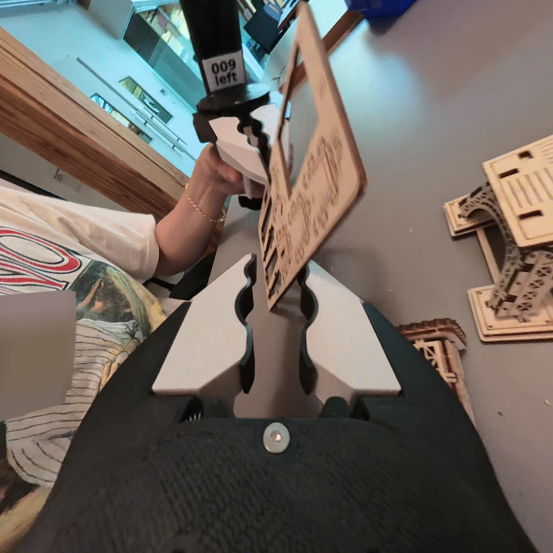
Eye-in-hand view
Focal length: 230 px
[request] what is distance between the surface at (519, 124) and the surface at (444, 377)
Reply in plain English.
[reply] The distance of the surface at (519, 124) from the surface at (444, 377) is about 159 mm.
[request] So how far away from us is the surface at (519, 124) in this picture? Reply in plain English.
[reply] The surface at (519, 124) appears at a camera distance of 137 mm.
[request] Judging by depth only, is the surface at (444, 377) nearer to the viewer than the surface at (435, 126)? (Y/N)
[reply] Y
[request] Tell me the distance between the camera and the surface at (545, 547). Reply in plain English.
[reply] In this image, the depth of the surface at (545, 547) is roughly 69 mm.
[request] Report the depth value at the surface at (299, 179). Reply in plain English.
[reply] The surface at (299, 179) is at a depth of 111 mm.
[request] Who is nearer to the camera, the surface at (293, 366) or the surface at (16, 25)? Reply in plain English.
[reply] Looking at the surface at (293, 366) and the surface at (16, 25), what sits nearer the lens is the surface at (293, 366).
